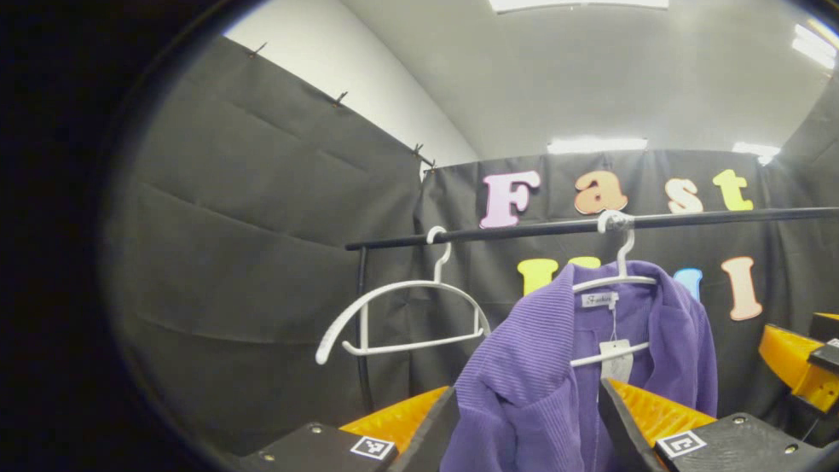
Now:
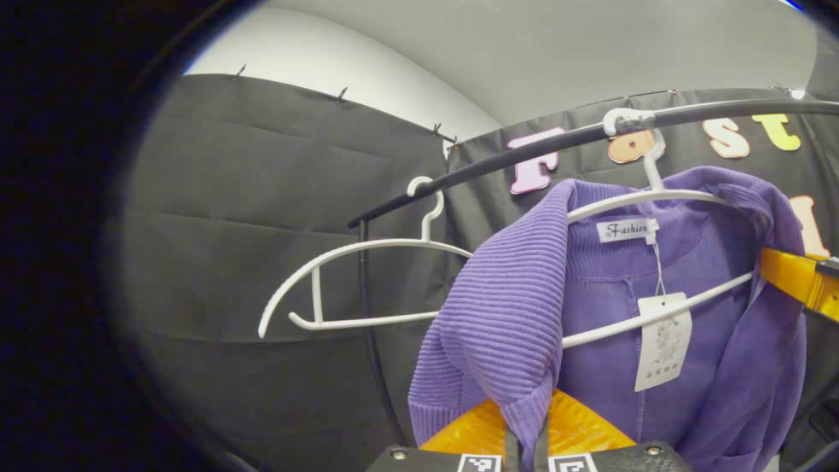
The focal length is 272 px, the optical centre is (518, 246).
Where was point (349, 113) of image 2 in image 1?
[342, 119]
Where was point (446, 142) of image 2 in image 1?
[424, 164]
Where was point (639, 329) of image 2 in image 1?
[600, 362]
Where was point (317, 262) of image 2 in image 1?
[368, 298]
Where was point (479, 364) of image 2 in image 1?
[530, 378]
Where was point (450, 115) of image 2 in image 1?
[430, 135]
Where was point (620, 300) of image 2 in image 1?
[588, 342]
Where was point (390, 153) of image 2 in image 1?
[372, 167]
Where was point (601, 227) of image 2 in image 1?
[584, 297]
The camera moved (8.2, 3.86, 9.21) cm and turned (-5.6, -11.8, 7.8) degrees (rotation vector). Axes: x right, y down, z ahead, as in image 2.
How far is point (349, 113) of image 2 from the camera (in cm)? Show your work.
Same point in image 1: (342, 119)
Lens distortion: too large to triangulate
Depth: about 89.7 cm
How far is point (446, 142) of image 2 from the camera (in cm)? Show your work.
Same point in image 1: (424, 164)
Lens distortion: too large to triangulate
Depth: about 140.3 cm
